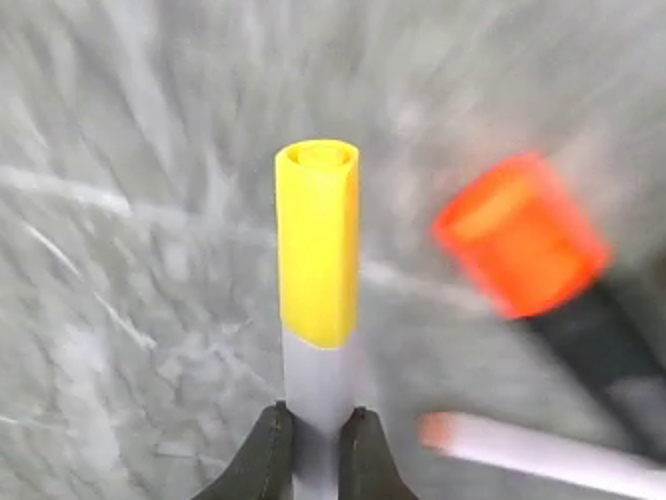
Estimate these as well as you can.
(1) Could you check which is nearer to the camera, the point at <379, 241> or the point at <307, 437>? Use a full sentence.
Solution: The nearer to the camera, of the point at <379, 241> and the point at <307, 437>, is the point at <307, 437>.
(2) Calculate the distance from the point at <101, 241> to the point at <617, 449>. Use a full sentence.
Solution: distance from the point at <101, 241> to the point at <617, 449> is roughly 0.159m
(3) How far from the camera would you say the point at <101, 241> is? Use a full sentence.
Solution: In camera coordinates, the point at <101, 241> has a depth of 0.203m.
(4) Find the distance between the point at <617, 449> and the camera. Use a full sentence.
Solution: The camera sees the point at <617, 449> at a depth of 0.230m.
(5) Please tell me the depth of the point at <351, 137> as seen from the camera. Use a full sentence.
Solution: From where the picture was taken, the point at <351, 137> is about 0.192m away.
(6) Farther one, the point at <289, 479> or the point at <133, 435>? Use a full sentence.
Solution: Comparing how far the point at <289, 479> and the point at <133, 435> are from the camera, the farther is the point at <133, 435>.
